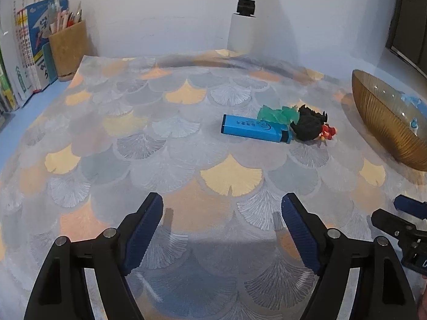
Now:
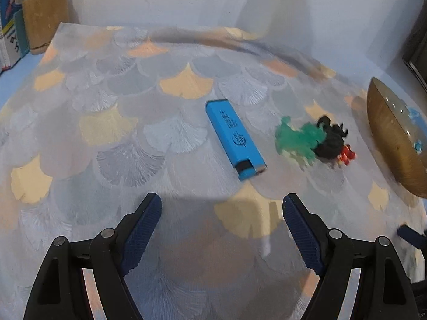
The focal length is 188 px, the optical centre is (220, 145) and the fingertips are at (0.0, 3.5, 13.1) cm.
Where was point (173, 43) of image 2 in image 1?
[175, 67]
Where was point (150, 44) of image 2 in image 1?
[158, 69]
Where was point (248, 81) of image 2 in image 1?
[234, 88]
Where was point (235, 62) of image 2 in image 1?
[224, 76]
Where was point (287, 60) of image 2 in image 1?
[272, 69]
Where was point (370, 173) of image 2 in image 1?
[361, 152]
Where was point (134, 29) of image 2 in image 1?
[145, 58]
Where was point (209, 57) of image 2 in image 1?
[203, 74]
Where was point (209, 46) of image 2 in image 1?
[203, 67]
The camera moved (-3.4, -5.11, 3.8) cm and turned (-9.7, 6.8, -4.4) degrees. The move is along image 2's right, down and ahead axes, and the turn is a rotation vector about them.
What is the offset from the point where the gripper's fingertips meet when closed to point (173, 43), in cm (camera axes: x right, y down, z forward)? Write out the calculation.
Match in image 1: (175, 67)
Lens distortion: too large to triangulate
Depth by eye ≈ 22.2 cm
Right of the camera ≈ -6.4 cm
Down from the camera ≈ -13.9 cm
From the fingertips = (right, down, depth) - fingertips = (-6.4, -13.9, 22.2) - (0.0, 3.5, 13.1) = (-6.4, -17.4, 9.1) cm
Between the fingers? no
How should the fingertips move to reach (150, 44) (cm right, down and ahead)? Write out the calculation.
Match in image 1: (158, 69)
Lens distortion: too large to triangulate
Depth by eye ≈ 21.6 cm
Right of the camera ≈ -9.4 cm
Down from the camera ≈ -13.8 cm
From the fingertips = (right, down, depth) - fingertips = (-9.4, -13.8, 21.6) - (0.0, 3.5, 13.1) = (-9.4, -17.3, 8.5) cm
Between the fingers? no
